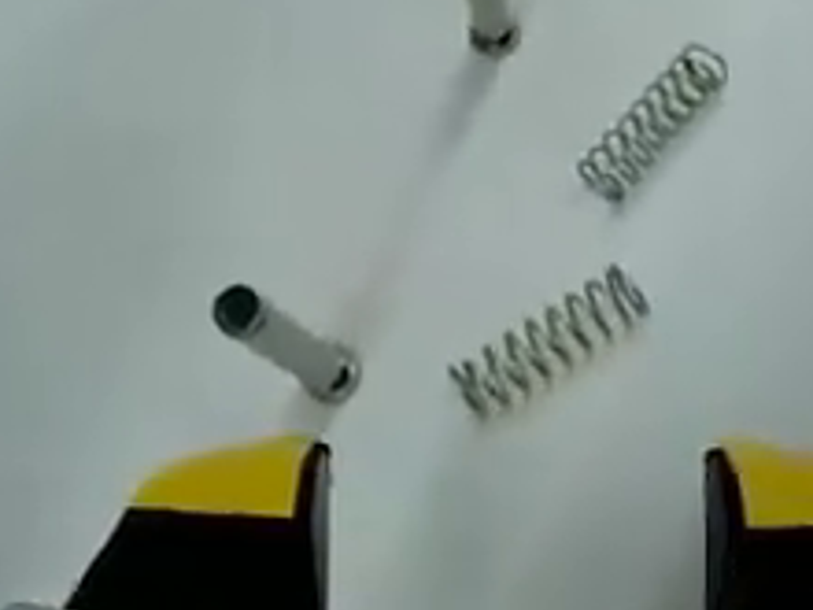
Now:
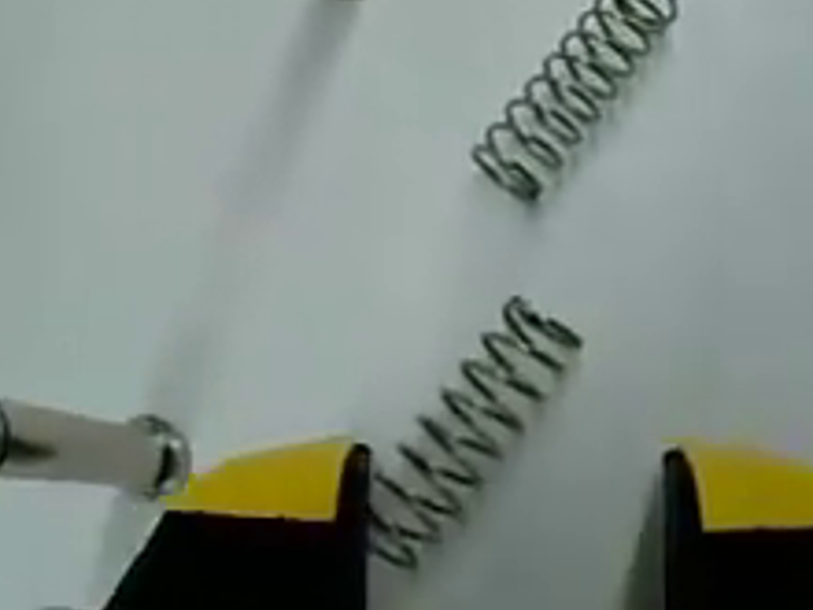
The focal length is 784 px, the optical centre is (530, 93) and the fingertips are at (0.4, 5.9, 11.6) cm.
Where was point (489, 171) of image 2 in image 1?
[588, 180]
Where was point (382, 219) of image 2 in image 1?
[511, 213]
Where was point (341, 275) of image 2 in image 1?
[480, 250]
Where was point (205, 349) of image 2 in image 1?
[373, 309]
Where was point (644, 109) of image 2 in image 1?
[703, 142]
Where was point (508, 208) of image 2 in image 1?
[599, 208]
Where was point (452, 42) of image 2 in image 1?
[567, 91]
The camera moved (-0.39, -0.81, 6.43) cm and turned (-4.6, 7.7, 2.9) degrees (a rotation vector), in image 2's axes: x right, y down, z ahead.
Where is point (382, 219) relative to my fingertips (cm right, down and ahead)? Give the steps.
In image 1: (511, 213)
Lens distortion: small
Without the rotation = (511, 213) rotated by (4.6, -7.7, -2.9) degrees = (410, 154)
Disparity in y = 154 − 219 = -65 px
Pixels from centre = 154 − 93 = 61 px
Depth = (focal length × move down − pixels from centre × move ahead) ÷ disparity = (784 × (-0.81) − 61 × 6.43) ÷ (-65) = (-635.04 − 392.23) ÷ (-65) = -1027.27 ÷ (-65) = 15.8 cm
Right of the camera = (x − centre x) × depth ÷ focal length = (382 − 530) × 15.8 ÷ 784 = -3.0 cm
Down from the camera = (y − centre y) × depth ÷ focal length = (219 − 93) × 15.8 ÷ 784 = 2.5 cm
Offset = (right, down, depth) − fingertips = (-3.0, 2.5, 15.8) − (0.4, 5.9, 11.6) = (-3.4, -3.4, 4.2) cm
Between the fingers? no
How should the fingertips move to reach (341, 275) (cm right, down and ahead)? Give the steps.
In image 1: (480, 250)
Lens distortion: small
Without the rotation = (480, 250) rotated by (4.6, -7.7, -2.9) degrees = (381, 192)
Disparity in y = 192 − 275 = -83 px
Pixels from centre = 192 − 93 = 99 px
Depth = (focal length × move down − pixels from centre × move ahead) ÷ disparity = (784 × (-0.81) − 99 × 6.43) ÷ (-83) = (-635.04 − 636.57) ÷ (-83) = -1271.61 ÷ (-83) = 15.3 cm
Right of the camera ≈ -3.8 cm
Down from the camera ≈ 3.7 cm
Offset = (right, down, depth) − fingertips = (-3.8, 3.7, 15.3) − (0.4, 5.9, 11.6) = (-4.2, -2.2, 3.7) cm
Between the fingers? no
